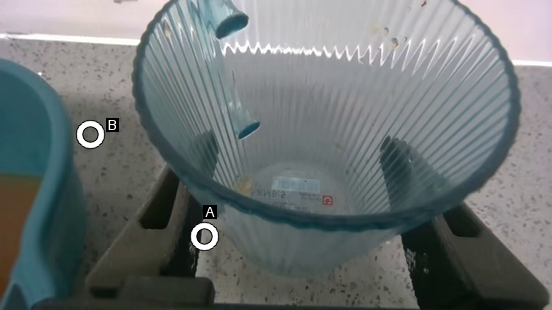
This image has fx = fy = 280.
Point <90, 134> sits 197 mm from the camera.
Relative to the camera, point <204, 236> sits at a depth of 167 mm.
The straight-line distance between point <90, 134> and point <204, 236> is 114 mm.
